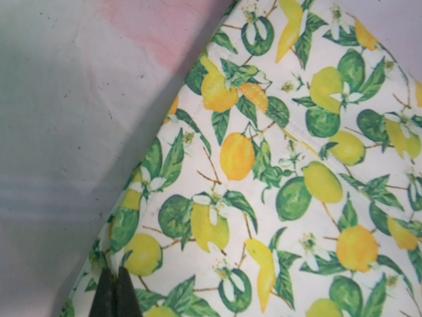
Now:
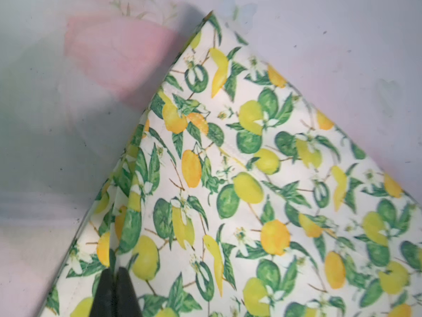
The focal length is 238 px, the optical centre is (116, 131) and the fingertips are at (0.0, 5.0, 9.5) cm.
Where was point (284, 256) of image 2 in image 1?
[368, 274]
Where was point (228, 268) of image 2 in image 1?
[284, 282]
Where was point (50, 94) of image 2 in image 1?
[65, 47]
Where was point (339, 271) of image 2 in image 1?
out of view
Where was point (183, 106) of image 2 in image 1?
[234, 75]
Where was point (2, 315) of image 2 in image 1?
out of view
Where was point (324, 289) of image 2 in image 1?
out of view
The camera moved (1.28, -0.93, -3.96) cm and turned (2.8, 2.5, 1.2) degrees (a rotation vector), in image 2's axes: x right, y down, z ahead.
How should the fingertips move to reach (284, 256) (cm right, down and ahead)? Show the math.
Match in image 1: (368, 274)
Lens distortion: small
Without the rotation = (368, 274) rotated by (-2.8, -2.5, -1.2) degrees = (357, 278)
Parallax in x = 357 - 284 = 73 px
Pixels from centre = 357 - 116 = 241 px
Depth = (focal length * move right - pixels from centre * move ahead) / parallax = (238 * 1.28 - 241 * (-3.96)) / 73 = (304.64 - (-954.36)) / 73 = 1259 / 73 = 17.2 cm
Right of the camera ~ 12.2 cm
Down from the camera ~ 8.5 cm
Offset = (right, down, depth) - fingertips = (12.2, 8.5, 17.2) - (0.0, 5.0, 9.5) = (12.2, 3.5, 7.7) cm
Between the fingers? no
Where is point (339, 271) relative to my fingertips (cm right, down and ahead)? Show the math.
Match in image 1: out of view, so can't triangulate
Estimated depth ~ 19.1 cm
Right of the camera ~ 18.1 cm
Down from the camera ~ 10.5 cm
Offset = (right, down, depth) - fingertips = (18.1, 10.5, 19.1) - (0.0, 5.0, 9.5) = (18.1, 5.5, 9.6) cm
Between the fingers? no
